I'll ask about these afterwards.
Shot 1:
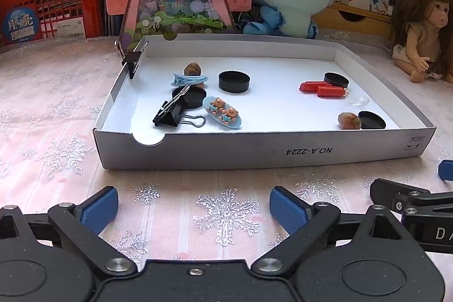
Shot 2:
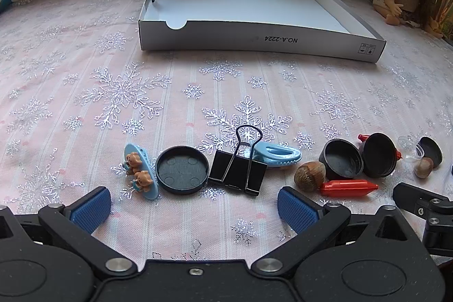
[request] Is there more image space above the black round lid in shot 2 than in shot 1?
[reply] Yes
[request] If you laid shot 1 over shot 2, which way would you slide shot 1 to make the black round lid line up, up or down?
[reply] Down
